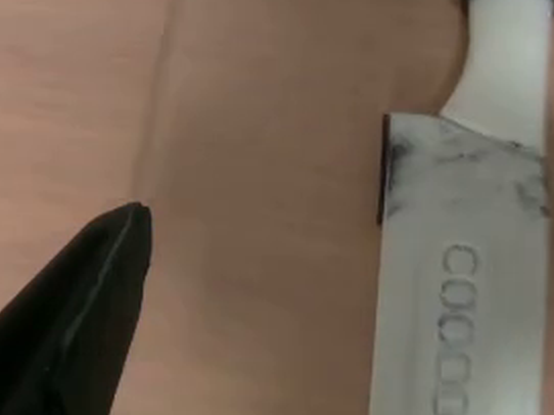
Query: the depth at the knife at pixel (473,342)? Answer in a sentence.
Result: Seen from the camera, the knife at pixel (473,342) lies at a depth of 172 millimetres.
Query: the depth at the blade at pixel (397,250)? Answer in a sentence.
Result: Seen from the camera, the blade at pixel (397,250) lies at a depth of 183 millimetres.
Query: the depth at the spot at (90,64)? Answer in a sentence.
Result: Seen from the camera, the spot at (90,64) lies at a depth of 223 millimetres.
Query: the depth at the spot at (356,240)? Answer in a sentence.
Result: Seen from the camera, the spot at (356,240) lies at a depth of 196 millimetres.
Query: the depth at the spot at (303,352)? Answer in a sentence.
Result: Seen from the camera, the spot at (303,352) lies at a depth of 189 millimetres.
Query: the depth at the spot at (105,142)? Answer in a sentence.
Result: Seen from the camera, the spot at (105,142) lies at a depth of 214 millimetres.
